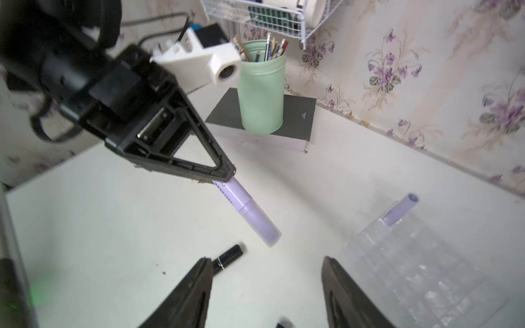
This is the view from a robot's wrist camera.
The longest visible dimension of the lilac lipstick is 6 centimeters.
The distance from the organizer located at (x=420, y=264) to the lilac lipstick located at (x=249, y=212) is 33 centimeters.
